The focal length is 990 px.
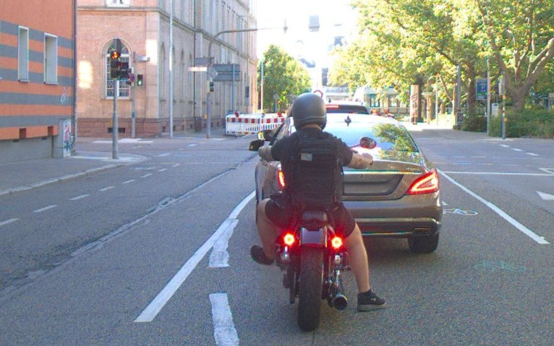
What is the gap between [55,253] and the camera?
11.2 metres

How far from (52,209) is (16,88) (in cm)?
1117

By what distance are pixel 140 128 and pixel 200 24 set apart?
544 inches

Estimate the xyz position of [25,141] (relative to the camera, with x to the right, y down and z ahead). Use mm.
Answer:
(-6775, -844, 27554)

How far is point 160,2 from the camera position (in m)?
49.6

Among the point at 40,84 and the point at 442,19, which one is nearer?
the point at 40,84

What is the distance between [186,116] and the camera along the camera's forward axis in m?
57.8

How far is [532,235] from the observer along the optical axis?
12.0 m

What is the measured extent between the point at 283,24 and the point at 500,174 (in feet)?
97.1

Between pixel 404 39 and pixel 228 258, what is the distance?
68.5 meters

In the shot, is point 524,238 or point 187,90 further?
point 187,90

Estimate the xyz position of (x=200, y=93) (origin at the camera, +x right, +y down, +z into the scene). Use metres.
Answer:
(-4.61, -4.62, 61.01)

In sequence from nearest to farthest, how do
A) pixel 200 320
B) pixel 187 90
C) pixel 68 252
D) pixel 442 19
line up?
1. pixel 200 320
2. pixel 68 252
3. pixel 187 90
4. pixel 442 19

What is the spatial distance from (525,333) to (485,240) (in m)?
4.75

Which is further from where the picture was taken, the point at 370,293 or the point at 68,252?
the point at 68,252

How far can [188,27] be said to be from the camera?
57.4m

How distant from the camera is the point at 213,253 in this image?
10.8 metres

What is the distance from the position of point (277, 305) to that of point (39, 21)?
22.5 m

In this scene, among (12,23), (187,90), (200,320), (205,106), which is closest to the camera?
(200,320)

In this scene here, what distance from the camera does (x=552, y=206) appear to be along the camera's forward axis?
15831 millimetres

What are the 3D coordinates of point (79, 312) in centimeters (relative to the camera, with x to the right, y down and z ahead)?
(-149, 101, 782)

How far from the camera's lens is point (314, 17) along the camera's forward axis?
5161 cm

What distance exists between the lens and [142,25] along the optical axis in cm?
4854
